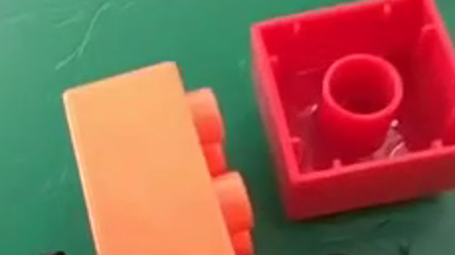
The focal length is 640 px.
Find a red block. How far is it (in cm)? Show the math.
Position in the image: (378, 133)
Edges: (351, 4), (391, 200)
Size in pixels = √((391 − 351)² + (200 − 4)²) = 200 px
True size ≈ 3.6 cm
Distance from the camera = focal length × true size / size in pixels = 640 × 3.6 / 200 = 11.5 cm
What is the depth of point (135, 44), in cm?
15.4
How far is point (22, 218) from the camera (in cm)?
14.1
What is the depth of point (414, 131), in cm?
12.0
